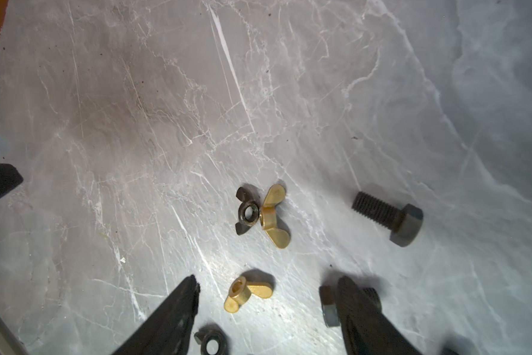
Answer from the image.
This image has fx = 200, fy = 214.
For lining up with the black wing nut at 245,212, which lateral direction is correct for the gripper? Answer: left
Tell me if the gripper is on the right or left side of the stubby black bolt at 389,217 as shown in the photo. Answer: left
